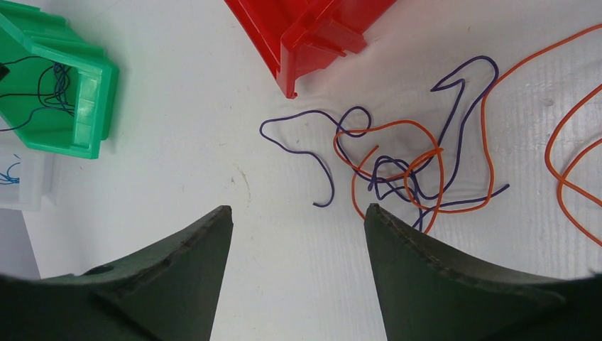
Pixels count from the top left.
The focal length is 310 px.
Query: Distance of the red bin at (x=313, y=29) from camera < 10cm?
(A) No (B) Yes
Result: (A) No
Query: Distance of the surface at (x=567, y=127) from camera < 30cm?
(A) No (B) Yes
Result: (B) Yes
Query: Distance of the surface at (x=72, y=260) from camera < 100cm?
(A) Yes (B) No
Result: (A) Yes
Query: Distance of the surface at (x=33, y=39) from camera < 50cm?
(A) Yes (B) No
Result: (A) Yes
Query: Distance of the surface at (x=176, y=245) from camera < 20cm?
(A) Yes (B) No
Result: (A) Yes
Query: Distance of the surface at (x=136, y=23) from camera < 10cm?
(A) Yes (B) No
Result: (B) No
